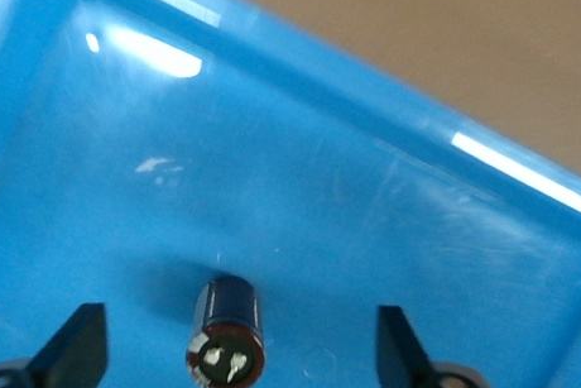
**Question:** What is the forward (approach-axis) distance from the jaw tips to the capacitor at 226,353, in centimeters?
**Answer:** 1.8 cm

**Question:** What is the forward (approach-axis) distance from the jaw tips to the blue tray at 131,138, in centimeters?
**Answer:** 5.7 cm

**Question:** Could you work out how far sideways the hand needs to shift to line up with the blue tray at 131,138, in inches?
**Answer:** left by 2.0 in

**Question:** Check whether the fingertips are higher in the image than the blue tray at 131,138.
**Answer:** nope

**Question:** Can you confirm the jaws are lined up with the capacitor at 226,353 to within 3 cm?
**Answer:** yep

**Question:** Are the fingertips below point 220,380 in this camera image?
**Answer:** nope

